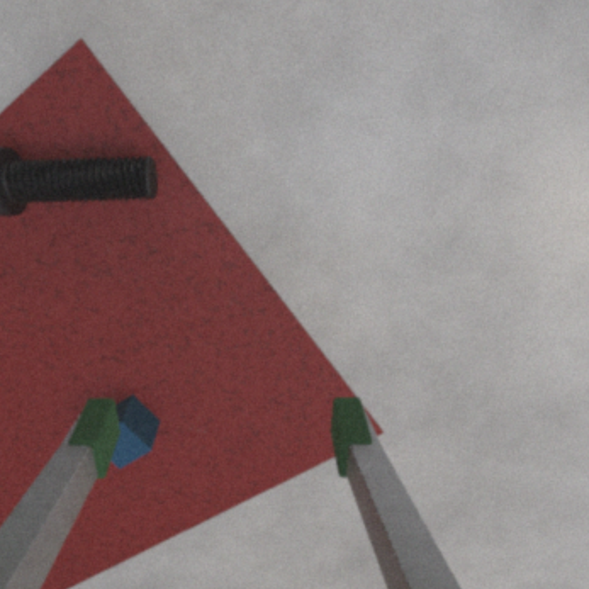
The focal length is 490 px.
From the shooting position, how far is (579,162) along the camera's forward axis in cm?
19.5

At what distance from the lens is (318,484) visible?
263 millimetres

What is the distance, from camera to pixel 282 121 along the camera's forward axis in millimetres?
182

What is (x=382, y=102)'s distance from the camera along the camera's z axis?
0.182 metres

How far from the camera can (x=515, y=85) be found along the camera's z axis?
0.182m

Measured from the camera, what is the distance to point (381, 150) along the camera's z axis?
0.189 metres

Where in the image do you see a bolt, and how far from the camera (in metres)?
(53, 180), 0.166 metres

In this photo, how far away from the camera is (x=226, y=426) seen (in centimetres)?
24.2

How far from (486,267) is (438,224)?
2.9 centimetres

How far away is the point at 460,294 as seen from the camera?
0.218 meters

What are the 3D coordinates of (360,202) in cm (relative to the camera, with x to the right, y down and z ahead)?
(2.6, -3.6, 19.8)

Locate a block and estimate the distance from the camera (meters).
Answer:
[134,431], 0.217 meters

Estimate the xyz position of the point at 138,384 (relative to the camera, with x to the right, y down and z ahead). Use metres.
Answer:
(-0.075, 0.043, 0.229)
